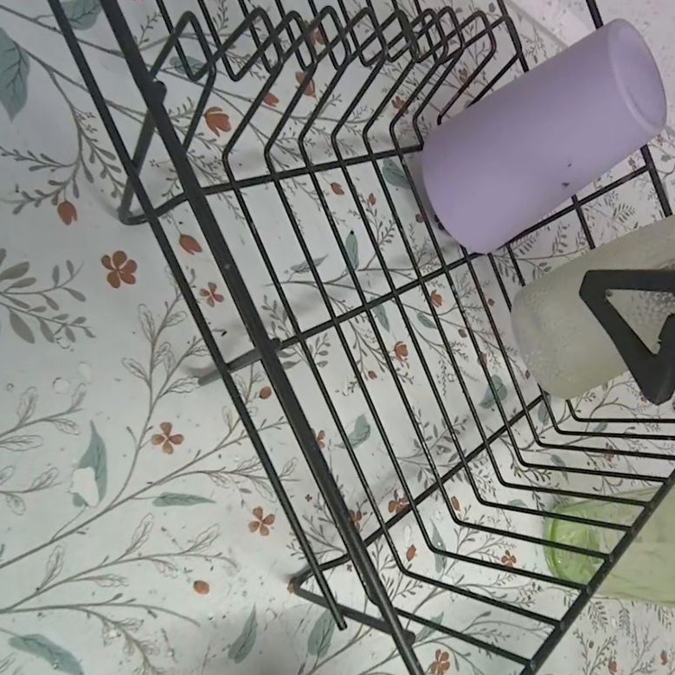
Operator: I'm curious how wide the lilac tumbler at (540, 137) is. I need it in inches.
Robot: The real-world width of the lilac tumbler at (540, 137) is close to 2.8 inches.
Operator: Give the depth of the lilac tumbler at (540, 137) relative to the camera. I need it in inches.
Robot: Looking through the camera, the lilac tumbler at (540, 137) is about 13.0 inches away.
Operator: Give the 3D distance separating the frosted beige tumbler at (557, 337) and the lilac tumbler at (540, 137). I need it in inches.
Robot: In the real scene, the frosted beige tumbler at (557, 337) and the lilac tumbler at (540, 137) are separated by 4.4 inches, point to point.
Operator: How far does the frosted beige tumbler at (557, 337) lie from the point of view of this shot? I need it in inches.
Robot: The depth of the frosted beige tumbler at (557, 337) is 14.6 inches.
